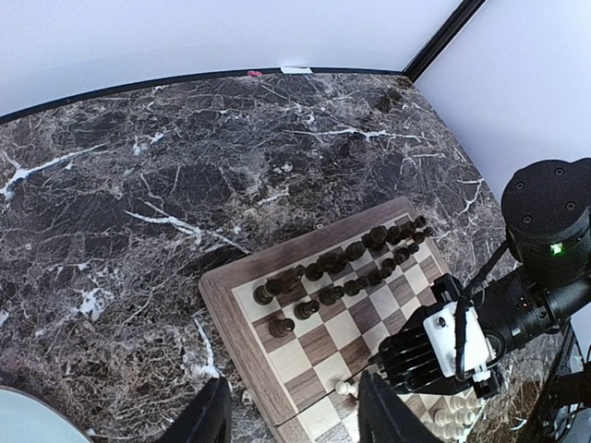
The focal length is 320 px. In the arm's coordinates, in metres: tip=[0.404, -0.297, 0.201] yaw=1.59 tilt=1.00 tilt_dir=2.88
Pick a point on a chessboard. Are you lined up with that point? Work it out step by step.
Chessboard: at (292, 371)
Where the gripper would land if lowered straight down: (208, 387)
Offset right in the picture: about 0.066 m
Offset up in the picture: about 0.017 m
Picture right, in the arm's axes = (cos(yaw), sin(yaw)) = (cos(1.59), sin(1.59)) = (-0.019, 1.000)
Picture up, in the arm's axes = (-sin(yaw), cos(yaw)) = (-1.000, -0.019)
Move = offset right * picture right + offset up * picture up = 0.066 * (-0.019, 1.000) + 0.017 * (-1.000, -0.019) = (-0.018, 0.066) m
New position = tip + move = (0.404, -0.297) + (-0.018, 0.066) = (0.386, -0.231) m
Distance to move = sqrt((-0.018)^2 + 0.066^2) = 0.068 m
Lined up (within 0.02 m)? 0.068 >= 0.02, so no
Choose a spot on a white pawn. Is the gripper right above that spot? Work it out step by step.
White pawn: at (343, 388)
Where the gripper would land if lowered straight down: (208, 387)
Offset right in the picture: about 0.110 m
Offset up in the picture: about 0.000 m
Picture right, in the arm's axes = (cos(yaw), sin(yaw)) = (cos(1.59), sin(1.59)) = (-0.019, 1.000)
Picture up, in the arm's axes = (-sin(yaw), cos(yaw)) = (-1.000, -0.019)
Move = offset right * picture right + offset up * picture up = 0.110 * (-0.019, 1.000) + 0.000 * (-1.000, -0.019) = (-0.002, 0.110) m
New position = tip + move = (0.404, -0.297) + (-0.002, 0.110) = (0.402, -0.187) m
Distance to move = sqrt((-0.002)^2 + 0.110^2) = 0.110 m
Lined up (within 0.02 m)? 0.110 >= 0.02, so no
